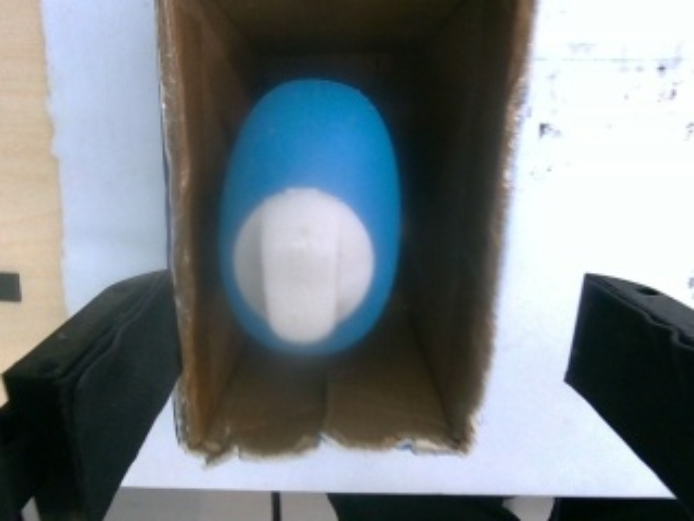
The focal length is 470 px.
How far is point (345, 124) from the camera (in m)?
0.126
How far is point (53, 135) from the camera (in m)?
0.296
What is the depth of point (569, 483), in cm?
33.5
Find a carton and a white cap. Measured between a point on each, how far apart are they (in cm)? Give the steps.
Carton: at (428, 55), depth ~ 23.0 cm
White cap: at (304, 246), depth ~ 11.9 cm
Gap in the image plane ~ 11.2 cm
Depth gap = 23.0 - 11.9 = 11.1 cm
Distance = sqrt(gap in the image plane**2 + depth gap**2) = sqrt(11.2**2 + 11.1**2) = 15.8 cm
